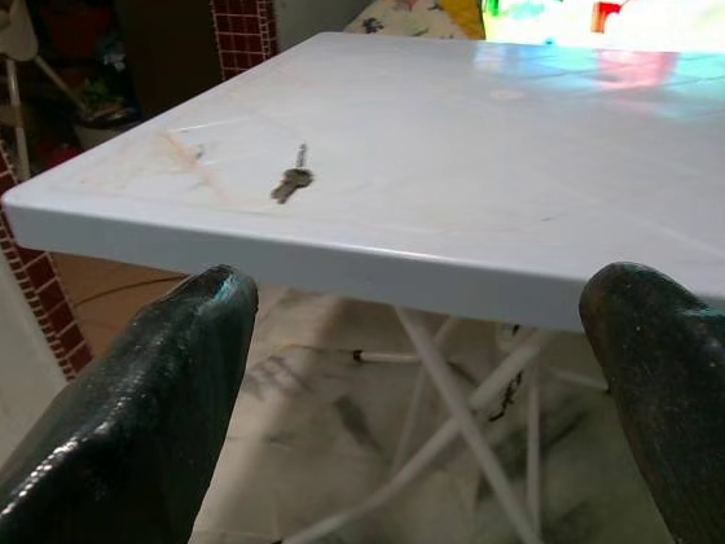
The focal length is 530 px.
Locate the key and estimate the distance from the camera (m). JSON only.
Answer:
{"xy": [293, 183], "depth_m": 0.424}

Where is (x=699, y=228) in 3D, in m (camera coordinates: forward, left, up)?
(0.355, -0.233, 0.030)

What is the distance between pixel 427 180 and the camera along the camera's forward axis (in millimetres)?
428

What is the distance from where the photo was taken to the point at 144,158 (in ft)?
1.594

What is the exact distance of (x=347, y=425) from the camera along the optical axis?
1094 millimetres

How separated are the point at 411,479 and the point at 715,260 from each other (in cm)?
59.5

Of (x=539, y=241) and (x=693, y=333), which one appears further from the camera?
(x=539, y=241)

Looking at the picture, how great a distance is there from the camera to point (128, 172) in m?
0.459

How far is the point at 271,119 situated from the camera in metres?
0.569

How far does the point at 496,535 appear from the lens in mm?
896

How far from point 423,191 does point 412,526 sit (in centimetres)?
71.6

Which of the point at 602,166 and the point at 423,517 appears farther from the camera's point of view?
the point at 423,517

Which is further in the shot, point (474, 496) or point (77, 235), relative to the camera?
point (474, 496)

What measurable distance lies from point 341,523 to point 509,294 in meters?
0.676

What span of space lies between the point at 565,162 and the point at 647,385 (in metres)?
0.413

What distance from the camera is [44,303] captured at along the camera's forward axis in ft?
2.950

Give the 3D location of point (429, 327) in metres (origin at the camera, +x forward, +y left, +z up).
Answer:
(0.609, -0.077, -0.063)

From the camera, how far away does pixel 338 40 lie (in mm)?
949
